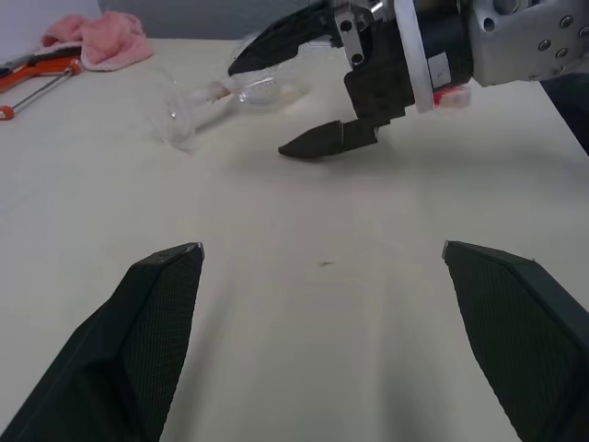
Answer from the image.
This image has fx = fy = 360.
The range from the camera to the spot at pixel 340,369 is 155 millimeters.
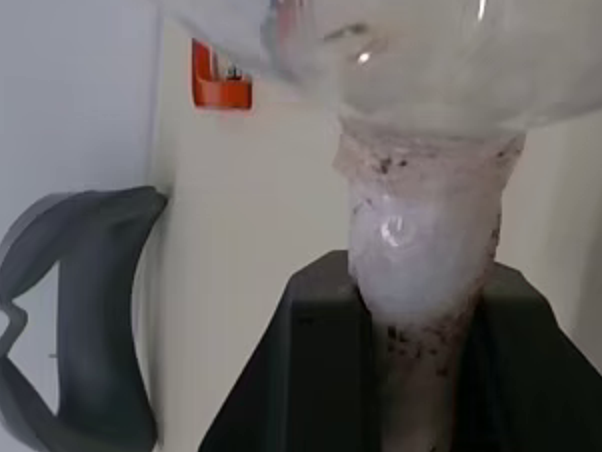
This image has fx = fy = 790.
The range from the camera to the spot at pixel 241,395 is 73 millimeters.
